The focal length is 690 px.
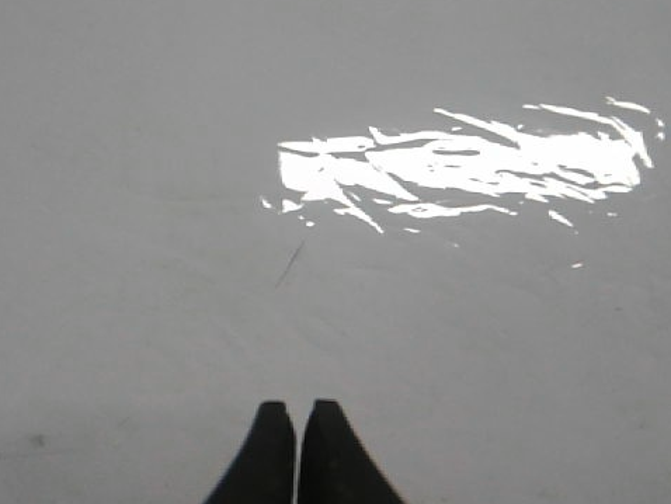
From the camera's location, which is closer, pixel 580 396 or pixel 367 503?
pixel 367 503

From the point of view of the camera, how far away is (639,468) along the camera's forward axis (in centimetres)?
20.3

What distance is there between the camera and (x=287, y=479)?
87 millimetres

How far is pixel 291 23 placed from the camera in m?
0.250

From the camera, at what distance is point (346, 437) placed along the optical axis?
0.100m

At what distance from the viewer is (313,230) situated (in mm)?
221

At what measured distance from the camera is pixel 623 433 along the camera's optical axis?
0.679 ft

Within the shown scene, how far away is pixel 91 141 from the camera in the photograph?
224 millimetres

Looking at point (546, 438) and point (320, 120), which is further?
point (320, 120)

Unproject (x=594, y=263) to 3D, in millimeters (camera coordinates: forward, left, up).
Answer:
(227, -82, -4)

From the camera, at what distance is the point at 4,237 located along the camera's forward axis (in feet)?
0.683

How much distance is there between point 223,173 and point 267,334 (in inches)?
2.21

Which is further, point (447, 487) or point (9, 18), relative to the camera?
point (9, 18)

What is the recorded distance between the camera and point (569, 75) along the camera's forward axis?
25.3 centimetres

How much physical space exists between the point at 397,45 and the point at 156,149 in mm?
94

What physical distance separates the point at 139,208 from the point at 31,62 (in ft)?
0.220

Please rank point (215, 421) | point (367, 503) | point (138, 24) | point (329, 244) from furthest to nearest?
point (138, 24), point (329, 244), point (215, 421), point (367, 503)

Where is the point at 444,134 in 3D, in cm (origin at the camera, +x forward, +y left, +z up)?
(24.0, -3.7, 4.0)

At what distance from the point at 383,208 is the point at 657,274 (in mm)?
89

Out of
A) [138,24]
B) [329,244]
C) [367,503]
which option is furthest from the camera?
[138,24]

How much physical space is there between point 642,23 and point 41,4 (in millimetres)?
218

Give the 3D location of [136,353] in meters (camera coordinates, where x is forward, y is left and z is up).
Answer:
(0.200, 0.058, -0.030)

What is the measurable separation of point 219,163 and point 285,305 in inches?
2.10
